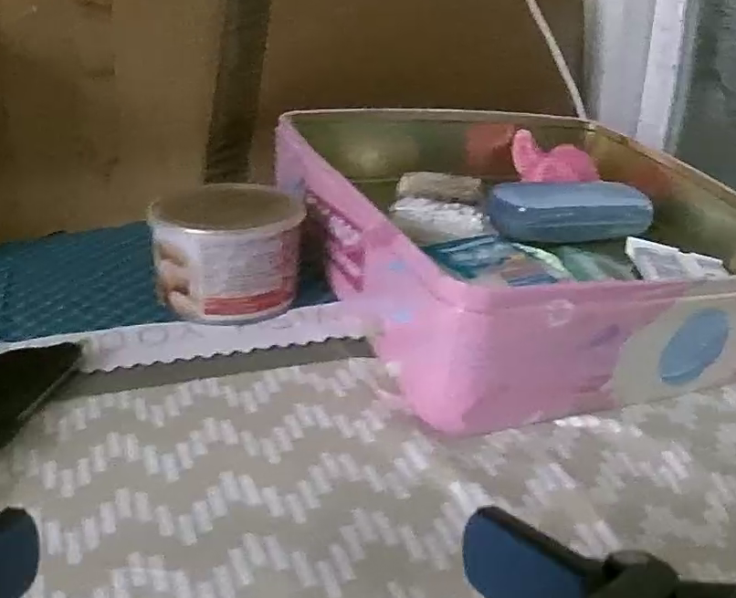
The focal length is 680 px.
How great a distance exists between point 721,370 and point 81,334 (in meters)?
0.34

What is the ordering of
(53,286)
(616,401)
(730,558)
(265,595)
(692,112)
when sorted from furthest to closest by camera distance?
(692,112), (53,286), (616,401), (730,558), (265,595)

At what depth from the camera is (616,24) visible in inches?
25.26

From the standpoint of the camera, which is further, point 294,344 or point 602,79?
point 602,79

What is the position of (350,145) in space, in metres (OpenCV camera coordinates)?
(-0.012, -0.120, 0.528)

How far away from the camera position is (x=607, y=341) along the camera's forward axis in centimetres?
28.9

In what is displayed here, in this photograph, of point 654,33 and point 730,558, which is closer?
point 730,558

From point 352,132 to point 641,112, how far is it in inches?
14.09

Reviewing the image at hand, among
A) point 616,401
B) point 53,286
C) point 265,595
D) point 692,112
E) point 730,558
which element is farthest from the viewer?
point 692,112

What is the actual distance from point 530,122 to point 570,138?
4.5 centimetres

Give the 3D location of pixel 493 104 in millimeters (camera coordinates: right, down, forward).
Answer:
(118, -177, 601)

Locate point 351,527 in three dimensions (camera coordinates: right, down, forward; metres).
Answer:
(-0.005, 0.080, 0.231)

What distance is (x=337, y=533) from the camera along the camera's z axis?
0.748 ft

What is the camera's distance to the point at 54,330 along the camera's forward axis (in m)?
0.33

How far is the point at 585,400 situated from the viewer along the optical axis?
11.91 inches

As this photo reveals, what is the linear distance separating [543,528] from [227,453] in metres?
0.13

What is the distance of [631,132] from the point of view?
70.2 cm

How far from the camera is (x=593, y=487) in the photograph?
0.26m

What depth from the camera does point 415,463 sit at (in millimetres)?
264

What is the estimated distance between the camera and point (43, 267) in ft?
1.31

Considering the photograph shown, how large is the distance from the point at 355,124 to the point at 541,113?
208 mm

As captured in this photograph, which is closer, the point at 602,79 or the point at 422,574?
the point at 422,574

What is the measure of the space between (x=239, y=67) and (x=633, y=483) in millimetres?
412
